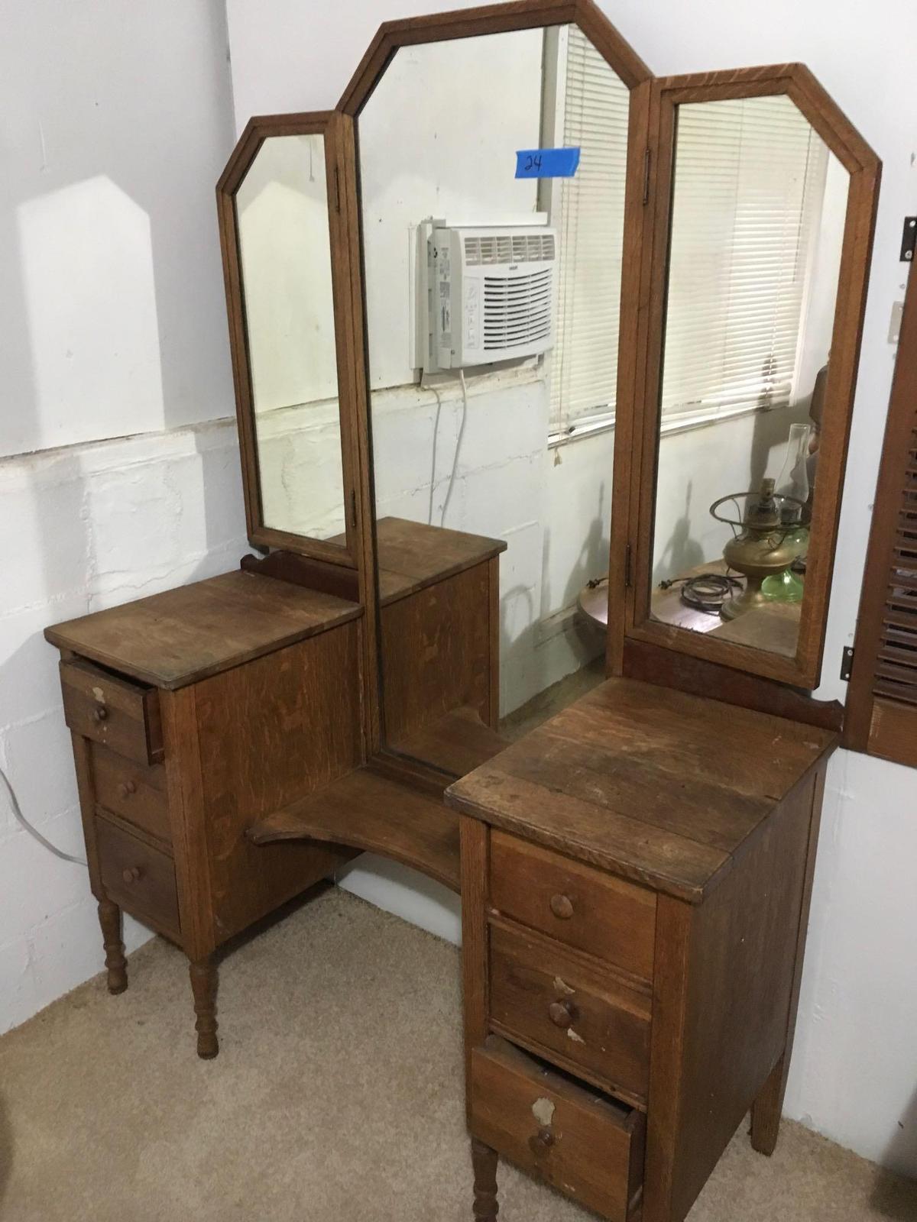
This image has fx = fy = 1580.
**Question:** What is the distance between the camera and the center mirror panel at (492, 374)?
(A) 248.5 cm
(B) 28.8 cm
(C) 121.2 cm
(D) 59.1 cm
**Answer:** A

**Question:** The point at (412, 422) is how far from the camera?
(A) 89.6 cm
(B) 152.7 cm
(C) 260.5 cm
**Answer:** C

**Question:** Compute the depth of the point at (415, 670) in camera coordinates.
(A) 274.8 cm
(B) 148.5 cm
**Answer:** A

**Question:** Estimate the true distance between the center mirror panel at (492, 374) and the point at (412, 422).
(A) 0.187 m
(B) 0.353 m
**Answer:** A

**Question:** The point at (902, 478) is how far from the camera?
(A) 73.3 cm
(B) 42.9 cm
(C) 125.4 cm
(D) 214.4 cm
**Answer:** D

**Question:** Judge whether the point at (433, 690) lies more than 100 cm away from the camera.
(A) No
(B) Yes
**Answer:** B

